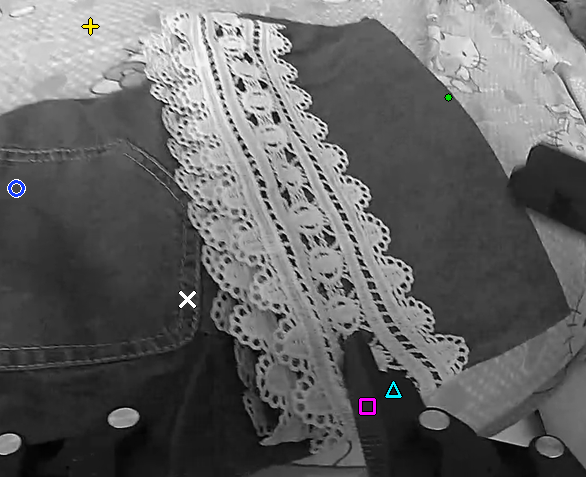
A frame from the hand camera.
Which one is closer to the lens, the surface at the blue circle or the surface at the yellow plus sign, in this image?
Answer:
The surface at the blue circle
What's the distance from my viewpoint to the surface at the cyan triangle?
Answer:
9.0 centimeters
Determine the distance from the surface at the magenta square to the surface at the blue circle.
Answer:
14.7 centimeters
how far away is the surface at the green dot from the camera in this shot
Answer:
23.0 centimeters
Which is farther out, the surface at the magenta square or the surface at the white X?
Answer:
The surface at the white X
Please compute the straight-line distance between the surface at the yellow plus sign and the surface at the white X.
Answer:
21.8 centimeters
